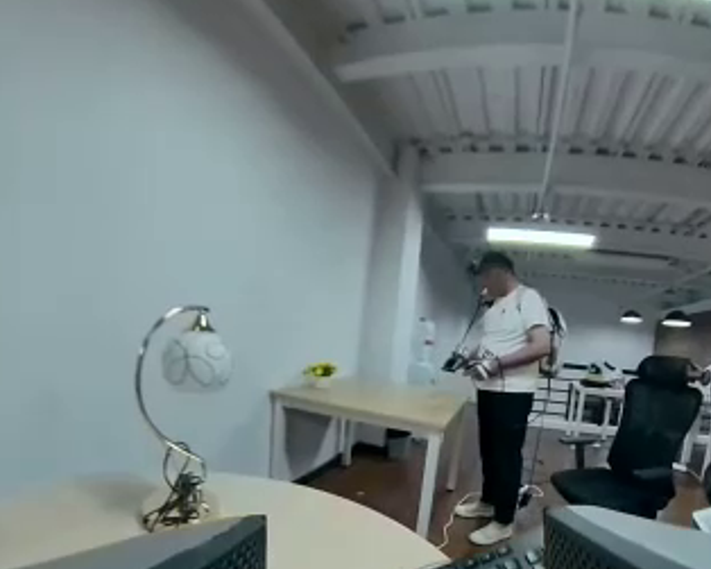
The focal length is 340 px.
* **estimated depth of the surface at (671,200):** 2443 mm.
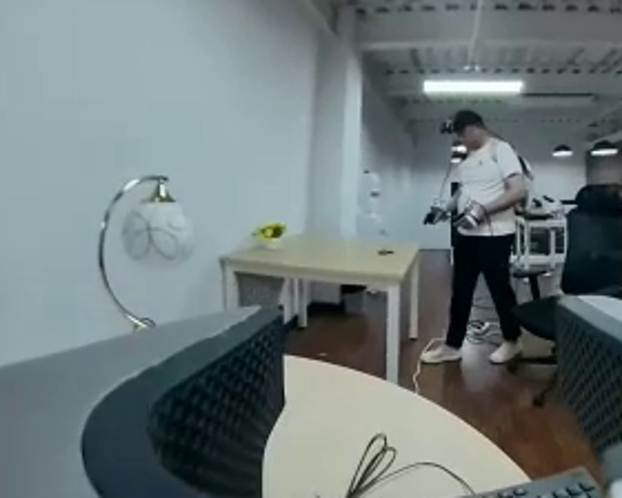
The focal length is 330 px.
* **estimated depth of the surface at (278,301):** 2826 mm.
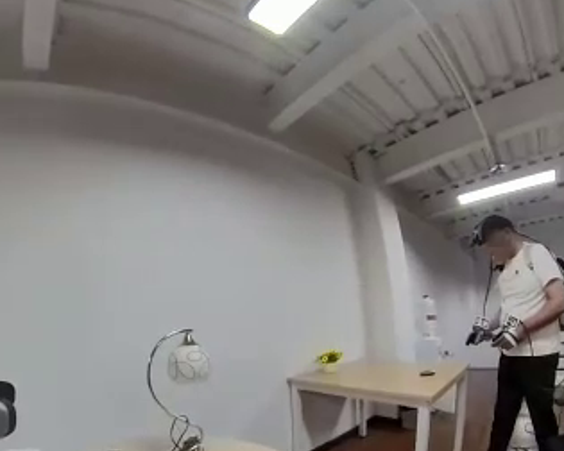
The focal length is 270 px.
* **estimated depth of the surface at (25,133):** 1078 mm.
